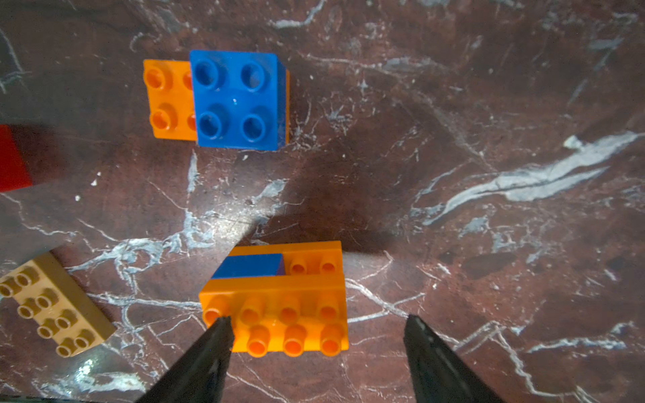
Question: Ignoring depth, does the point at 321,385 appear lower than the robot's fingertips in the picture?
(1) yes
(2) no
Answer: (1)

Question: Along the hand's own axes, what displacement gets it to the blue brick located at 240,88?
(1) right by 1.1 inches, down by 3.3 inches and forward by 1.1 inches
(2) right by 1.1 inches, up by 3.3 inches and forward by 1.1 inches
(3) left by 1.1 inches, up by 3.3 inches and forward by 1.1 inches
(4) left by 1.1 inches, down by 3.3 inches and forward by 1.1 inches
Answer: (3)

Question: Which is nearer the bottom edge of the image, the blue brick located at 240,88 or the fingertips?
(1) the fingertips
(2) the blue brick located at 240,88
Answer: (1)

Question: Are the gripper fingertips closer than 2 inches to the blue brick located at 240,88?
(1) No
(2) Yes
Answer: (1)

